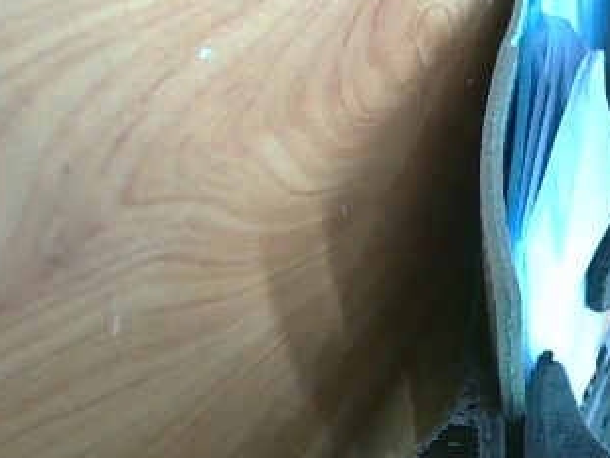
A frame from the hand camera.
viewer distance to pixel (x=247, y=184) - 10 centimetres
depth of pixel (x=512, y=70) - 14 centimetres
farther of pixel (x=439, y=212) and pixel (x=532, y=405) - pixel (x=439, y=212)
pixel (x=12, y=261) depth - 7 centimetres
